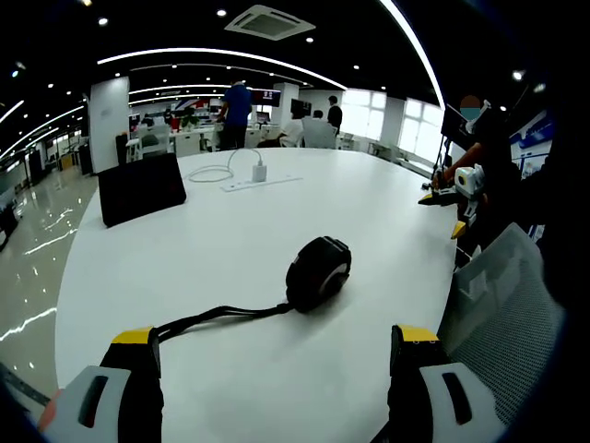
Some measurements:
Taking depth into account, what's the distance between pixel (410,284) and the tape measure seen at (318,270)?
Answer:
219 millimetres
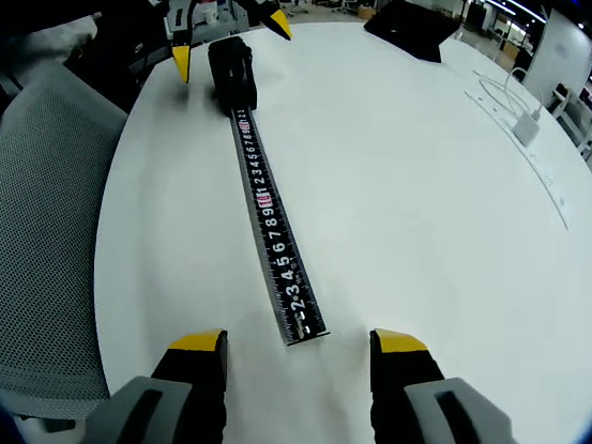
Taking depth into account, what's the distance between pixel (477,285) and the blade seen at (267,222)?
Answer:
181 millimetres
